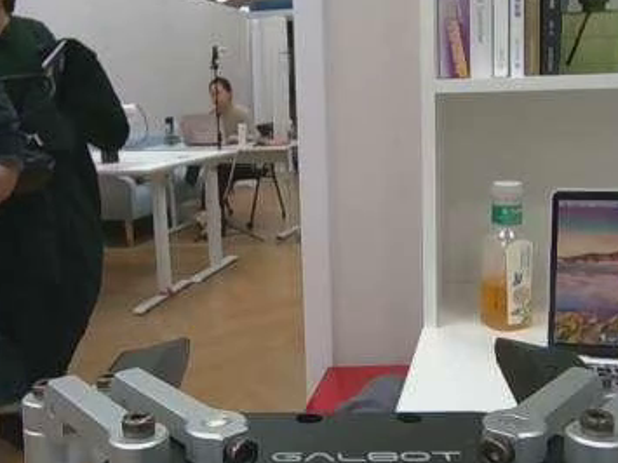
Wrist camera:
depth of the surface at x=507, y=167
4 feet.
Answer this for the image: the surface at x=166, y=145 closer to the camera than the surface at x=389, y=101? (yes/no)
No.
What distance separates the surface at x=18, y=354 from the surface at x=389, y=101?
5 feet.
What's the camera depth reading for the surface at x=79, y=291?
7 feet.
